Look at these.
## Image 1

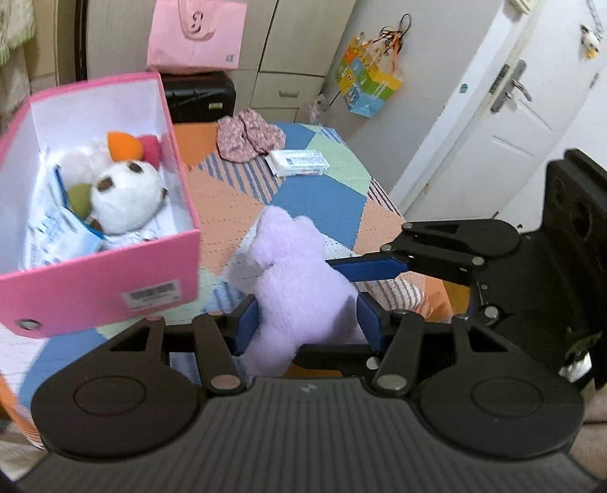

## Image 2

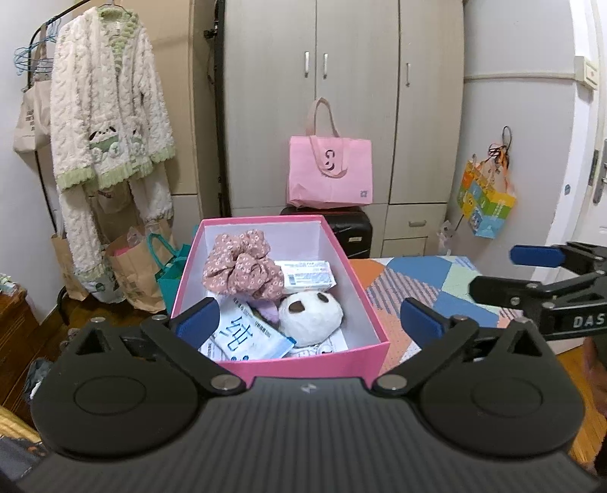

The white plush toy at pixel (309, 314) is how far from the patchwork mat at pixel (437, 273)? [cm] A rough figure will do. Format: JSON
{"result_cm": 32}
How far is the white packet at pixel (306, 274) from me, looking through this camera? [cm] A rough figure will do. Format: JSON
{"result_cm": 37}
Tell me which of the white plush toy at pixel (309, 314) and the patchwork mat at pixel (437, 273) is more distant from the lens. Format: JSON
{"result": "patchwork mat"}
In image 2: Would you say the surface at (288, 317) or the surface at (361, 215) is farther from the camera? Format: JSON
{"result": "surface at (361, 215)"}
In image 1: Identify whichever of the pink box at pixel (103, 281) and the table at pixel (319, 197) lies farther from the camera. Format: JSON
{"result": "table"}
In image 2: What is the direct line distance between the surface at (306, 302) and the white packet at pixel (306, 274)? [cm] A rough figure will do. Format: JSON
{"result_cm": 4}
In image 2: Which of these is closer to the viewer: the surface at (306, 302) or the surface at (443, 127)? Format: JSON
{"result": "surface at (306, 302)"}
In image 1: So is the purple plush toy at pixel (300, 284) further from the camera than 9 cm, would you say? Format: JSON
{"result": true}
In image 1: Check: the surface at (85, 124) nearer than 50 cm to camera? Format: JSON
{"result": true}
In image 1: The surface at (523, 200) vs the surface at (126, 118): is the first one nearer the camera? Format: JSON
{"result": false}
